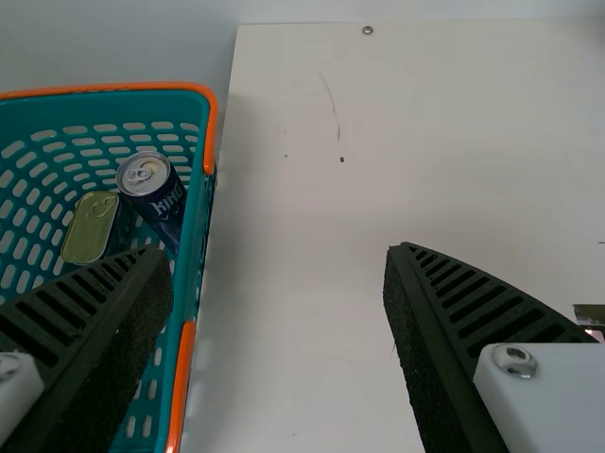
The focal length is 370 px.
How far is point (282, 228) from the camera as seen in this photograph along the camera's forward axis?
0.349 meters

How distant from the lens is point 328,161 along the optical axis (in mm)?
382

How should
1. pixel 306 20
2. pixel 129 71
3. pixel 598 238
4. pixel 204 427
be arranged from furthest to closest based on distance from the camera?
pixel 129 71, pixel 306 20, pixel 598 238, pixel 204 427

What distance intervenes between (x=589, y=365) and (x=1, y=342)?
0.367 ft

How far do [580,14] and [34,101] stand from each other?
661 millimetres

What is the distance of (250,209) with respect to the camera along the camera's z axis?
14.17 inches

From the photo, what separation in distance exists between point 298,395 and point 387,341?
83mm

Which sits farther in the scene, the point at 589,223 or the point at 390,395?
the point at 589,223

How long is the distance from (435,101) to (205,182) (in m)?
0.274

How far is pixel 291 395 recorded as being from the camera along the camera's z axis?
0.283 meters

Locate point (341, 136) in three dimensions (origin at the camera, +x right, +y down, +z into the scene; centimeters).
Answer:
(4.2, -9.1, 39.7)

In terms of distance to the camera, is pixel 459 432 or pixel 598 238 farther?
pixel 598 238

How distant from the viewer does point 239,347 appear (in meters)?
0.301

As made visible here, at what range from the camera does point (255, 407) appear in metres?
0.280

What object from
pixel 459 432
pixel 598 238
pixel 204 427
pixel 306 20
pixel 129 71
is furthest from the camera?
pixel 129 71

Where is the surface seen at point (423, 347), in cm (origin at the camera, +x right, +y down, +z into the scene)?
(2.7, 2.8, 8.1)

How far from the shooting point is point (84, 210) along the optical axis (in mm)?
477

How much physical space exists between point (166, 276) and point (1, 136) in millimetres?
408

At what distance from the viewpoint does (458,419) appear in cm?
6.3

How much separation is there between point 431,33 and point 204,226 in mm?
376

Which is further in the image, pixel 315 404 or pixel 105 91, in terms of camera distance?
pixel 105 91

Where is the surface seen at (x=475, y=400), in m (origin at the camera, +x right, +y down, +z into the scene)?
(0.031, 0.033, 0.066)

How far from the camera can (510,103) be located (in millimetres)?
409
